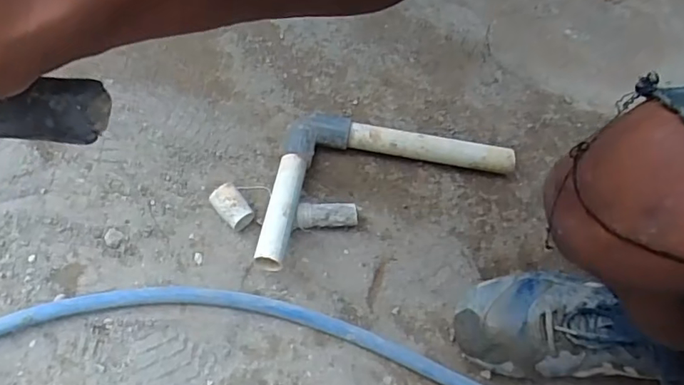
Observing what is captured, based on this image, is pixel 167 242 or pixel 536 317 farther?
pixel 167 242

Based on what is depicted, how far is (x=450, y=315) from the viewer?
2.031 feet

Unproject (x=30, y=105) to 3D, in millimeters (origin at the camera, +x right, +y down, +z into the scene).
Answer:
(-120, -33, 197)

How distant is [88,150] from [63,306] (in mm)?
203

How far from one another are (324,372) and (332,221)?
0.166 meters

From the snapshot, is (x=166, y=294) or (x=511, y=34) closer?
(x=166, y=294)

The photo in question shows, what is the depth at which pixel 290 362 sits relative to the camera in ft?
1.931

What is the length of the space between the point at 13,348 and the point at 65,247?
0.121m

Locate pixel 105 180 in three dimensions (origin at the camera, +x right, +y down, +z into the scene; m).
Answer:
(-0.298, -0.016, 0.649)

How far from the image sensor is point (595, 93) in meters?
0.729

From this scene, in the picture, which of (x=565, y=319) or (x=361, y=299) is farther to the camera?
(x=361, y=299)

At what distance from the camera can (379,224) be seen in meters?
0.648

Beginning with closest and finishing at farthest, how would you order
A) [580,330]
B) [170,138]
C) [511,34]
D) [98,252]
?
[580,330] < [98,252] < [170,138] < [511,34]

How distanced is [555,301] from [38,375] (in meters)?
0.551

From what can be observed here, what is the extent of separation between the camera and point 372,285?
24.52 inches

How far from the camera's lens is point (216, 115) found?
690mm

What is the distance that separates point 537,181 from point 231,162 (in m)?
0.383

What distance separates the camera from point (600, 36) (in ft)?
2.487

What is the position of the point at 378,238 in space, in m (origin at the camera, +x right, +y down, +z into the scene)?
(0.042, 0.054, 0.641)

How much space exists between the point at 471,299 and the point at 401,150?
0.195 meters

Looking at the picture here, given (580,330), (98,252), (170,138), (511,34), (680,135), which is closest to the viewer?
(680,135)

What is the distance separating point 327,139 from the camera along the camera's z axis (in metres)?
0.656

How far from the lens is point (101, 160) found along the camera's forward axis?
0.657 metres
